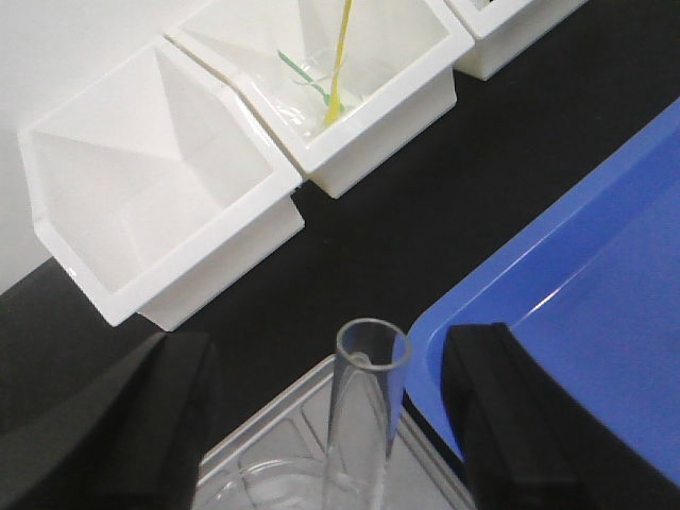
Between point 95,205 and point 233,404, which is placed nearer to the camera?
point 233,404

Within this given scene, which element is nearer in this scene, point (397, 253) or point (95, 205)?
point (397, 253)

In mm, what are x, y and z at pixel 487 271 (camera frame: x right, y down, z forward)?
(85, 21, 274)

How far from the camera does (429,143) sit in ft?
1.337

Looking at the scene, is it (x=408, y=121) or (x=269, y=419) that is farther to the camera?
(x=408, y=121)

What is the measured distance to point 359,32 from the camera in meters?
0.448

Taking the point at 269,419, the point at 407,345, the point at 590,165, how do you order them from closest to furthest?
1. the point at 407,345
2. the point at 269,419
3. the point at 590,165

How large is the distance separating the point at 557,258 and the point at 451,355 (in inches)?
8.04

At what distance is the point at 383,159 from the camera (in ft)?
1.353

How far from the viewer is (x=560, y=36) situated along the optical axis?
16.86 inches

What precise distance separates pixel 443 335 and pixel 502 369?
0.612 feet

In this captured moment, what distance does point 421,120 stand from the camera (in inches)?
16.19

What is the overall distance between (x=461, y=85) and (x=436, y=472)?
1.015 ft

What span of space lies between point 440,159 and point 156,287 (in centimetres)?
22.1

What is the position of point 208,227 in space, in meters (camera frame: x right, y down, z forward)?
(-0.076, -0.003, 0.341)

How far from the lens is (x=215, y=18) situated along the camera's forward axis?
0.492 m

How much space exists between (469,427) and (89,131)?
0.480 metres

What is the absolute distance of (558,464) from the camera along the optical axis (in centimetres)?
6.8

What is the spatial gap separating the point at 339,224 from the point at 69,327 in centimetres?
24.8

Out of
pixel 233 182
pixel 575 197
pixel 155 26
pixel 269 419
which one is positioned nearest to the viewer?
pixel 575 197

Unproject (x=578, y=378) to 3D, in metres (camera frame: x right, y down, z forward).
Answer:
(0.122, 0.071, 0.252)

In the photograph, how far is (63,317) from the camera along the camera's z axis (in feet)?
1.499

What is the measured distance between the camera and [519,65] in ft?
1.395
